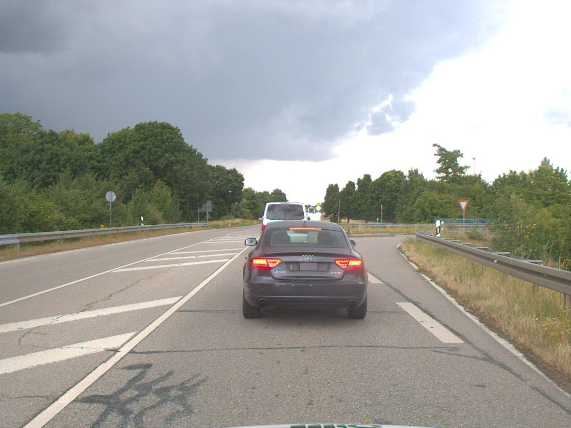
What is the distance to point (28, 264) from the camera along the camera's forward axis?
17220mm

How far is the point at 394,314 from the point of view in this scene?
8.77 metres

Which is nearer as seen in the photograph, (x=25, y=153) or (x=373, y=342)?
(x=373, y=342)

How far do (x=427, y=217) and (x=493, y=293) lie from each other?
198 ft

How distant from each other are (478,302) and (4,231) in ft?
63.4

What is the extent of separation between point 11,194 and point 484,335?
77.9 ft

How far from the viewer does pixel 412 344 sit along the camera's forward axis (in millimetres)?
6691

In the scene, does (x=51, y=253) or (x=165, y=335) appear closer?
(x=165, y=335)

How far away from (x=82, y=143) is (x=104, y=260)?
56.1 m

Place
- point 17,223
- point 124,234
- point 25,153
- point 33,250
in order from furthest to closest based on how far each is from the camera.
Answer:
1. point 25,153
2. point 124,234
3. point 17,223
4. point 33,250

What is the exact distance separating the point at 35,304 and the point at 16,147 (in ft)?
182

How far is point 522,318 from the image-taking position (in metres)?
7.53

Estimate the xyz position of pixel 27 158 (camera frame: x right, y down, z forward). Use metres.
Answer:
(-25.22, -5.19, 57.29)

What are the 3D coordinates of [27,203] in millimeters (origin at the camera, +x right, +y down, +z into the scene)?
(-11069, -445, 25162)

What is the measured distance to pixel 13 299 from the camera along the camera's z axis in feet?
33.3

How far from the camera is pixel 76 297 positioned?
34.1ft

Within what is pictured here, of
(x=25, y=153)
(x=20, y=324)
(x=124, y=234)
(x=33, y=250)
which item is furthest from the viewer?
(x=25, y=153)

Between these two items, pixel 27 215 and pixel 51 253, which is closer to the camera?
pixel 51 253

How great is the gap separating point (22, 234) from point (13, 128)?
2079 inches

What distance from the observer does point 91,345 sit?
670 cm

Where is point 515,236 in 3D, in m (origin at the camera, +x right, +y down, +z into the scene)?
(13.64, 1.28, 33.72)

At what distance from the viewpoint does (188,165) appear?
220 feet

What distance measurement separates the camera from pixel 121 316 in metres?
8.57
